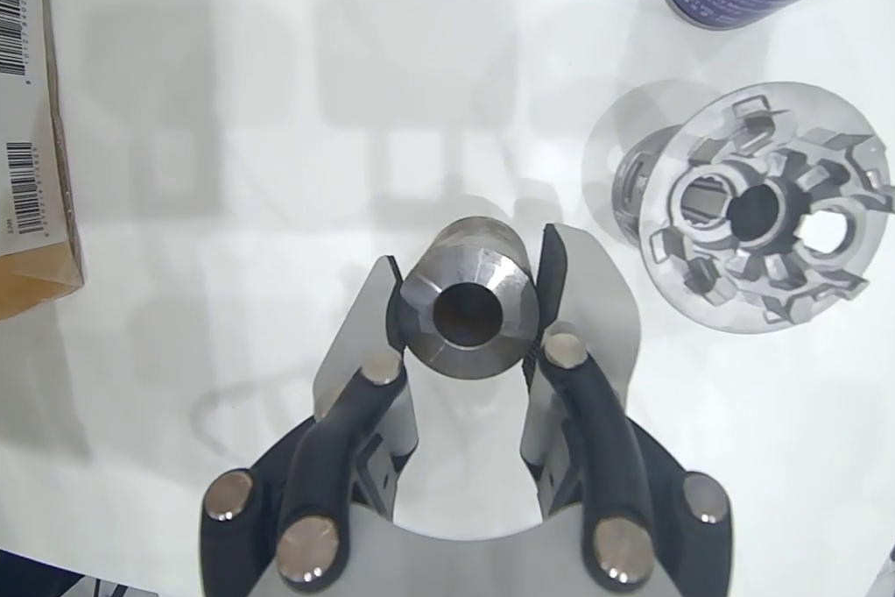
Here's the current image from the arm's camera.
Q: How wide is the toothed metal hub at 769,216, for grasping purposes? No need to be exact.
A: 6 cm
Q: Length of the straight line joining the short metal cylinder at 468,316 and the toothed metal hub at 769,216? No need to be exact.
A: 8 cm
